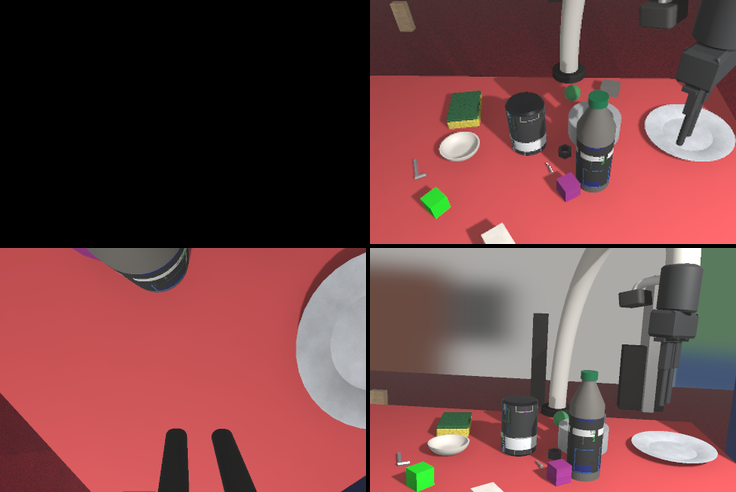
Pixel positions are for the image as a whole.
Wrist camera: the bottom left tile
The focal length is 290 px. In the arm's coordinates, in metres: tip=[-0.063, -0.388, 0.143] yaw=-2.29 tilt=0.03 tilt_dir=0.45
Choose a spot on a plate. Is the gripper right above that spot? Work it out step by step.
Plate: pixel (363, 341)
Going straight down, the gripper lands at: (195, 381)
Gap right in the picture ≈ 0.167 m
Gap up in the picture ≈ 0.046 m
Picture right, in the arm's axes = (cos(yaw), sin(yaw)) = (cos(-2.29), sin(-2.29)) = (-0.659, -0.752)
Picture up, in the arm's axes = (-sin(yaw), cos(yaw)) = (0.752, -0.659)
Move = gap right * picture right + gap up * picture up = 0.167 * (-0.659, -0.752) + 0.046 * (0.752, -0.659) = (-0.075, -0.156) m
New position = tip + move = (-0.063, -0.388) + (-0.075, -0.156) = (-0.138, -0.544) m
Length of the move = sqrt((-0.075)^2 + (-0.156)^2) = 0.173 m
Lined up (within 0.02 m)? 0.173 >= 0.02, so no
